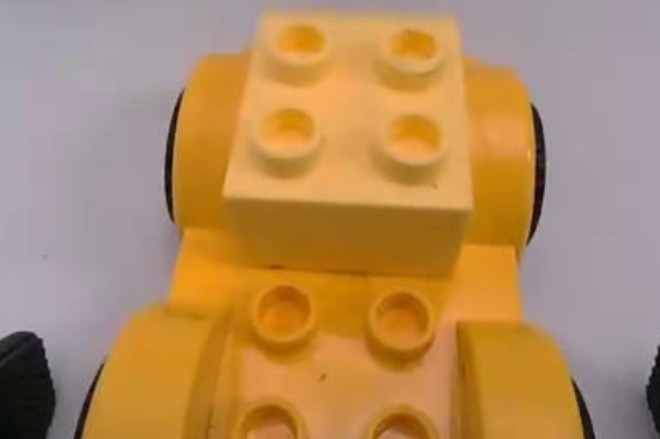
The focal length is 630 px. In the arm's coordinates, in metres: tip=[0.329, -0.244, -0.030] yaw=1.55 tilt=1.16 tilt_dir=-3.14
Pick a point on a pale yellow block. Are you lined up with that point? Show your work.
Pale yellow block: pixel (346, 231)
Going straight down, the gripper lands at: (353, 366)
Gap right in the picture ≈ 0.000 m
Gap up in the picture ≈ 0.010 m
Picture right, in the arm's axes = (cos(yaw), sin(yaw)) = (cos(1.55), sin(1.55)) = (0.021, 1.000)
Picture up, in the arm's axes = (-sin(yaw), cos(yaw)) = (-1.000, 0.021)
Move = gap right × picture right + gap up × picture up = 0.000 × (0.021, 1.000) + 0.010 × (-1.000, 0.021) = (-0.010, 0.000) m
Target = tip + move = (0.329, -0.244) + (-0.010, 0.000) = (0.319, -0.244) m
Distance to move = √((-0.010)² + 0.000²) = 0.010 m
Lined up (within 0.02 m)? 0.010 < 0.02, so yes
